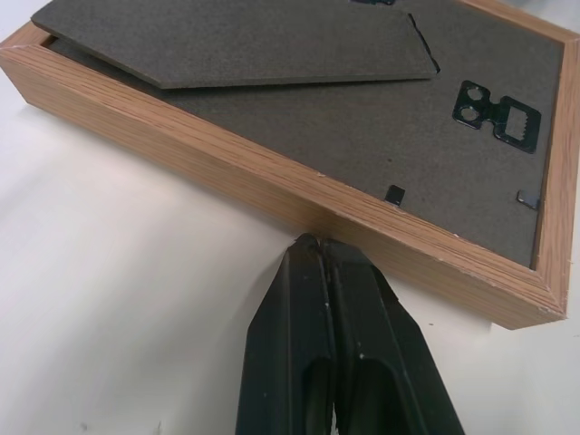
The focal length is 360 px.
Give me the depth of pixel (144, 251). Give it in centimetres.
approximately 10.4 centimetres

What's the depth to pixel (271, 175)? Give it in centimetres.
approximately 9.2 centimetres

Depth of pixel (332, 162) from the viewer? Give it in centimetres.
approximately 9.8 centimetres

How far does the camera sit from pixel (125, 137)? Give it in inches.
approximately 3.9 inches

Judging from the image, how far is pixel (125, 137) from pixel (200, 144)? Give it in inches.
approximately 0.9 inches

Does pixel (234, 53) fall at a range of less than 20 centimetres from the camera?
yes

